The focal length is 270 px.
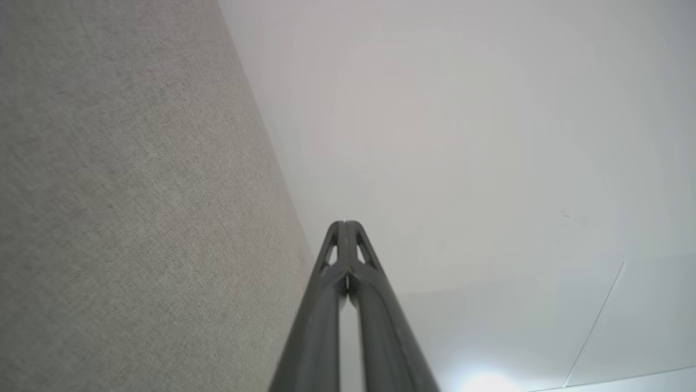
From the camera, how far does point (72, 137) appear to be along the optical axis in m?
0.139

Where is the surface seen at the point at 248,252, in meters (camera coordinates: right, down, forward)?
(-0.102, 0.072, 0.280)

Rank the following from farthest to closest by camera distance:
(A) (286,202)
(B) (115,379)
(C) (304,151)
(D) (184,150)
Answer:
1. (C) (304,151)
2. (A) (286,202)
3. (D) (184,150)
4. (B) (115,379)

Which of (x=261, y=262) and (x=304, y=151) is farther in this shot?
(x=304, y=151)

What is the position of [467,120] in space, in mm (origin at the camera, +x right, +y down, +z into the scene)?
(244, -128, 542)

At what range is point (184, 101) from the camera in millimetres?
230

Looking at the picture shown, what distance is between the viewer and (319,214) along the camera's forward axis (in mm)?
730

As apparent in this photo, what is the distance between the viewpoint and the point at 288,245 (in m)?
0.392

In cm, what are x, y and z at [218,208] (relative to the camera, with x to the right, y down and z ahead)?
(-11.7, 2.3, 24.7)

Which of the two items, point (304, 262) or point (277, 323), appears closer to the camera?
point (277, 323)

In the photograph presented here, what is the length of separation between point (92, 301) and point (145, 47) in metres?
0.178

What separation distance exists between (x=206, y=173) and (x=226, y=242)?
65mm

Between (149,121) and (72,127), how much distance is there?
0.172 feet

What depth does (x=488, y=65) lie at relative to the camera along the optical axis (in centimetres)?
48.6

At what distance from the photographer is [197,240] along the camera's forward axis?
0.701 feet

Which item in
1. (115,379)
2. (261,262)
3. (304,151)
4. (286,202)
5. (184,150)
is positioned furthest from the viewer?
(304,151)

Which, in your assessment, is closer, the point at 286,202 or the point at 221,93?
the point at 221,93

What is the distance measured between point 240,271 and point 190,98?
0.166 meters

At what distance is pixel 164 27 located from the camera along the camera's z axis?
0.224 meters

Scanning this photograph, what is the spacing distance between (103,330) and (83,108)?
0.406 ft

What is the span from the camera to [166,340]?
17.3 cm

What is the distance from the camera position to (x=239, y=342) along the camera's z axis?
242 millimetres

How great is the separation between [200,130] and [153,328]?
161 millimetres
